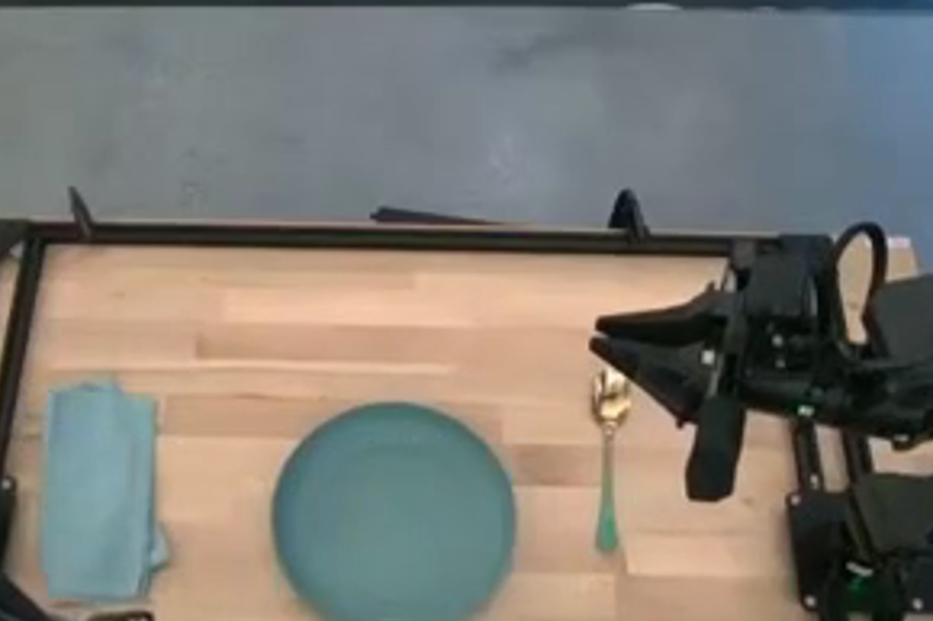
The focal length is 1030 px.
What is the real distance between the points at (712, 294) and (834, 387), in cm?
9.4
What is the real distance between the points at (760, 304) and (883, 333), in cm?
6.6
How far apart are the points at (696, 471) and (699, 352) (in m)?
0.075
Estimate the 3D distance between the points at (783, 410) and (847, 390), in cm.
3.9
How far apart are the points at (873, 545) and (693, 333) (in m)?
0.380
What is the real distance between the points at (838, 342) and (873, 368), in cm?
4.4
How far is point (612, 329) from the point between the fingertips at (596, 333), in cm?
1.3
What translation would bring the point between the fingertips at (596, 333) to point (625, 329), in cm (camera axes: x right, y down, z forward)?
2.0, -0.2, 0.2
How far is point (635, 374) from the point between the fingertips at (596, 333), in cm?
3.8
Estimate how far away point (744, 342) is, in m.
0.675
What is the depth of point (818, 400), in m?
0.626
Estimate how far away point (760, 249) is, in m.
0.681
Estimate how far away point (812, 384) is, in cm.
62.4
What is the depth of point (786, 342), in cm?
57.8
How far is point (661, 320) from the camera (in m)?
0.670
